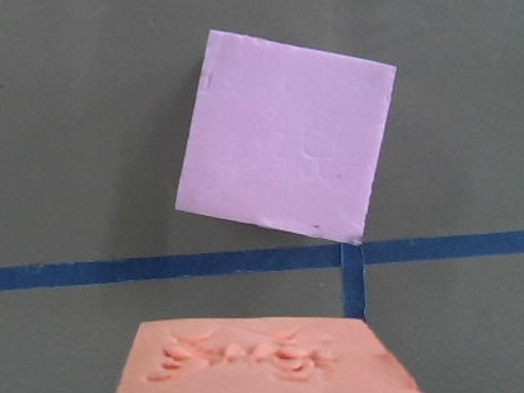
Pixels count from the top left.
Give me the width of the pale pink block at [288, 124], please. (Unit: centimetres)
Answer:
Just about 6.1 centimetres.
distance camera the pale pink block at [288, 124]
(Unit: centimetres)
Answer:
19.1 centimetres, roughly.
